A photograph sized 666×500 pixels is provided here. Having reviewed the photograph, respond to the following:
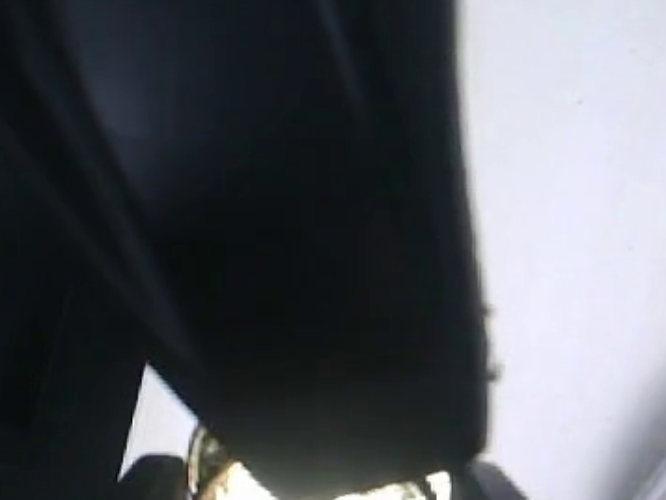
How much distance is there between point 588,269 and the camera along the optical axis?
263mm

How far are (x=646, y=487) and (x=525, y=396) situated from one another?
1.56 inches

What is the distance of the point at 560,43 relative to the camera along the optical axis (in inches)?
10.70

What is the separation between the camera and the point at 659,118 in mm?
264

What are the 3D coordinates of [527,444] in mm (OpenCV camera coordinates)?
(55, 56, 262)

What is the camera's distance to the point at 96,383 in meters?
0.306

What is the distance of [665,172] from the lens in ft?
0.859

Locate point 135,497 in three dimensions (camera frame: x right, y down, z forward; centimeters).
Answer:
(-2.2, 2.8, 10.3)

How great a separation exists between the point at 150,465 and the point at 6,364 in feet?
0.709

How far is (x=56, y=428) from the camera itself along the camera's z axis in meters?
0.307

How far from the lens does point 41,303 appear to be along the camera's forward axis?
0.313 metres

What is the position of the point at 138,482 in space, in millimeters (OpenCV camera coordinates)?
(-23, 28, 108)

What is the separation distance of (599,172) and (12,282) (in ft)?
0.639

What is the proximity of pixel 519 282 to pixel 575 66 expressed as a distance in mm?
65

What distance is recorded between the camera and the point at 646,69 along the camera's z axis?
0.266 m

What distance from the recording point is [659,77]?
0.265 m
